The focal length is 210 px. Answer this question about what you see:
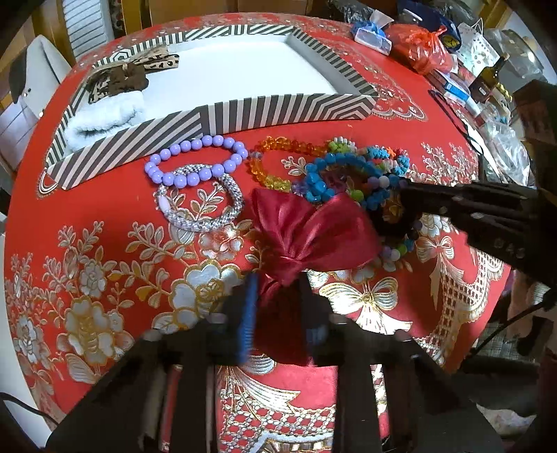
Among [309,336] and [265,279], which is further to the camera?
[265,279]

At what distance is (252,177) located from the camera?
0.515 feet

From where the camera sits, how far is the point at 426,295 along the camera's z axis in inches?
5.76

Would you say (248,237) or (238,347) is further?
(248,237)

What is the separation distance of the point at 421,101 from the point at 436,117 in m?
0.043

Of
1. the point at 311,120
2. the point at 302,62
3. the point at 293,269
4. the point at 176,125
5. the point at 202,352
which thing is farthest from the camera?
the point at 302,62

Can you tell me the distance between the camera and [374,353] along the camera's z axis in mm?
63

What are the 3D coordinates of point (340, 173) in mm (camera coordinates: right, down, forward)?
(55, -46, 172)

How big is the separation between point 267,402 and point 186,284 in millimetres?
93

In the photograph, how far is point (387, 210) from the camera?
0.553ft

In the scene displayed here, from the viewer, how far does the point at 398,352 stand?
5.8cm

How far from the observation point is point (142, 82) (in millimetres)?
170

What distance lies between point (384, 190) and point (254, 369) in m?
0.156

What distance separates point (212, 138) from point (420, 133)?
27.6 centimetres

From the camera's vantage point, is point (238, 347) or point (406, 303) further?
point (406, 303)

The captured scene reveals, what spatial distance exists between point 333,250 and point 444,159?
0.263 metres

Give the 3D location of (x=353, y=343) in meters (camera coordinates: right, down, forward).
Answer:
(0.027, 0.041, 0.064)

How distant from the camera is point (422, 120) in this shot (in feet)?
0.837

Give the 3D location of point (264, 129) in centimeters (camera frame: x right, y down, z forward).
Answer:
(-1.0, -8.8, 17.6)

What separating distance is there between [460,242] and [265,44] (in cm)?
39.3

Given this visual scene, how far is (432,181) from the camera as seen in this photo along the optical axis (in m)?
0.200

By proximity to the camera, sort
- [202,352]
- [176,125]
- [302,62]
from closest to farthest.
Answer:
1. [202,352]
2. [176,125]
3. [302,62]

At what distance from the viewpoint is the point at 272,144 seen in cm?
16.7
